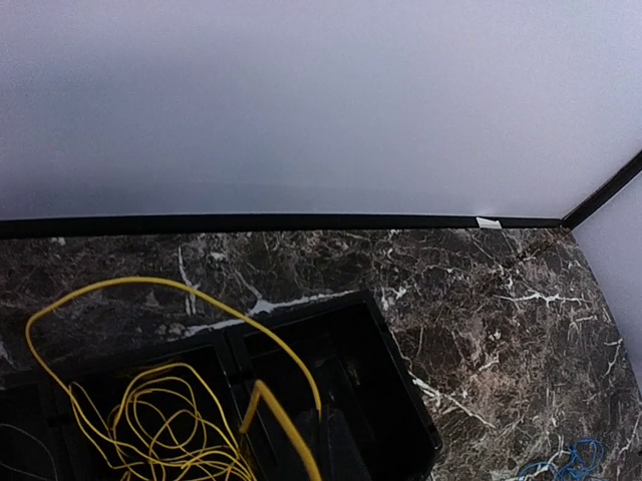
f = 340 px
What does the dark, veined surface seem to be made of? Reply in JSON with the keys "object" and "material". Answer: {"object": "dark veined surface", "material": "marble or a marble-look material"}
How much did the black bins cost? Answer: The photo can't show what the bins cost.
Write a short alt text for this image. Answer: Yellow cable coiled in a black bin
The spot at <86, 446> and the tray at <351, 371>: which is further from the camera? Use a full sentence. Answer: Looking at the spot at <86, 446> and the tray at <351, 371>, the one further back is the tray at <351, 371>.
